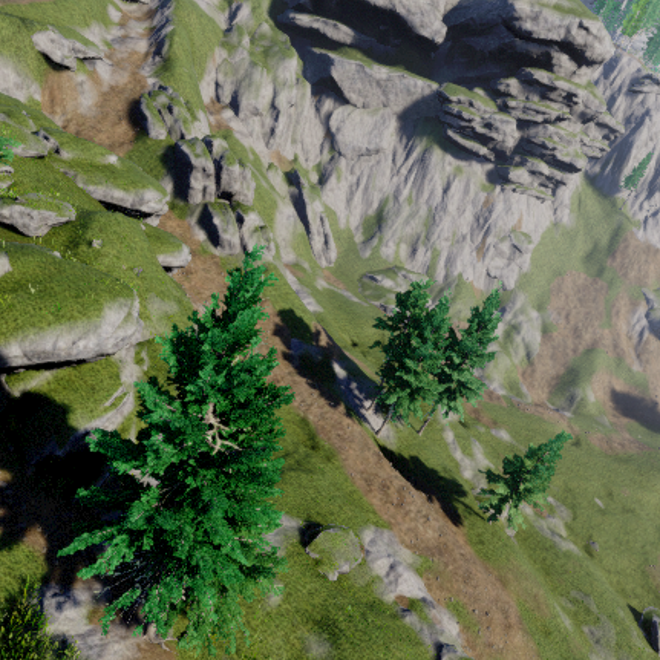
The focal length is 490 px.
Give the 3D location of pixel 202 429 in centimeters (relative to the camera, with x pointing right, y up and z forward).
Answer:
(-289, -229, 1101)

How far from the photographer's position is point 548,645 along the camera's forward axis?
1197 inches

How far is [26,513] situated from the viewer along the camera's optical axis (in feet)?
52.8

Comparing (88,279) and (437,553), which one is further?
(437,553)

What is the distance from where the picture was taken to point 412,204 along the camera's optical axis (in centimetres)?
7790

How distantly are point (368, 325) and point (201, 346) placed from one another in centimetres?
5250

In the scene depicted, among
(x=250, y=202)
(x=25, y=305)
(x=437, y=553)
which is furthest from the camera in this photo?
(x=250, y=202)

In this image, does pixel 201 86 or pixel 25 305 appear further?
pixel 201 86

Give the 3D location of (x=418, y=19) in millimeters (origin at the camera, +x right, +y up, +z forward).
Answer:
(12415, 43260, 71513)

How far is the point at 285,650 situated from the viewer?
63.4 ft

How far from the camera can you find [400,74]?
74058mm

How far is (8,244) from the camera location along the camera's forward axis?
66.1ft

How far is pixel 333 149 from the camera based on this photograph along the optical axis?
7661 cm

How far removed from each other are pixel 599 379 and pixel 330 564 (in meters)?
66.0

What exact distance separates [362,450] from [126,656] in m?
23.8

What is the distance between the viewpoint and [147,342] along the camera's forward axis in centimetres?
2581

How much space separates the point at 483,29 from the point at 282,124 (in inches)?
1265

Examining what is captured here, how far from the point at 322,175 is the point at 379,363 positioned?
113 ft

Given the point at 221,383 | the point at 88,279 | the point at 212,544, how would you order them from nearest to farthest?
the point at 221,383, the point at 212,544, the point at 88,279

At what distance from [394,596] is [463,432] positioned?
27.8 metres

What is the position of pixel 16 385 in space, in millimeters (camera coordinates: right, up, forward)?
(-12082, -2166, 18630)

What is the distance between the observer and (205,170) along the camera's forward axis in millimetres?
45932
